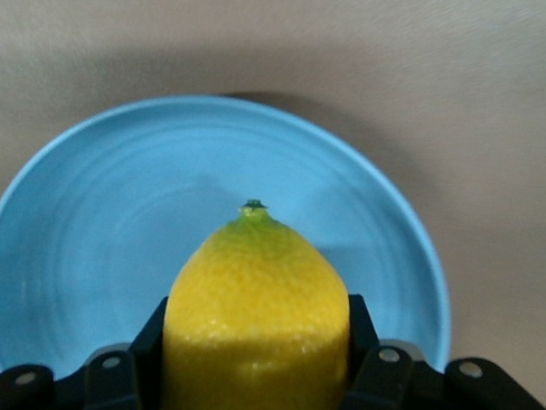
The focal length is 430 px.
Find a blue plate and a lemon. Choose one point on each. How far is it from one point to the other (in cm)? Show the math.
Blue plate: pixel (95, 227), depth: about 19.4 cm
Lemon: pixel (255, 339), depth: about 11.3 cm
Gap across the image: about 8.0 cm
Depth gap = 19.4 - 11.3 = 8.1 cm
Total distance = sqrt(gap across the image^2 + depth gap^2) = sqrt(8.0^2 + 8.1^2) = 11.4 cm
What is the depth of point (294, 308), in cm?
11.9
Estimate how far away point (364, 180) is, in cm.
16.7
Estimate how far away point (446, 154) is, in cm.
18.3
